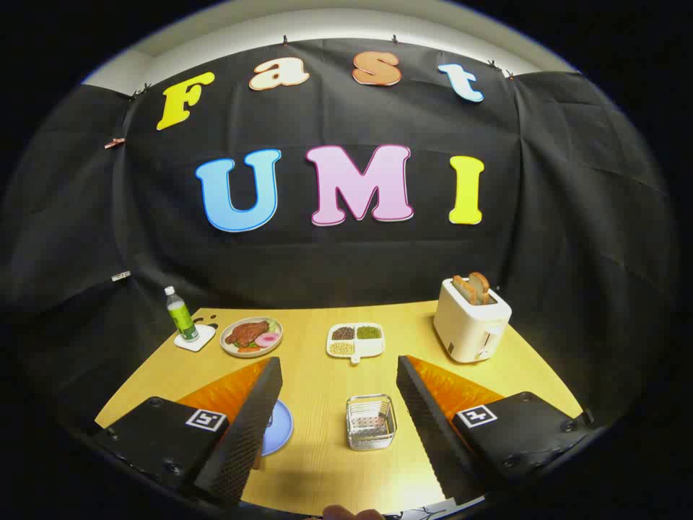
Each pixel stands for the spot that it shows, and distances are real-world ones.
[INFO] est. distance pixel 224,370 to pixel 432,227: 88 centimetres.
[INFO] camera-to-divided dish distance: 62 centimetres.
[INFO] food plate in view: Yes.
[INFO] pixel of the blue plate: 279,426
[INFO] bottle (x, y): 181,314
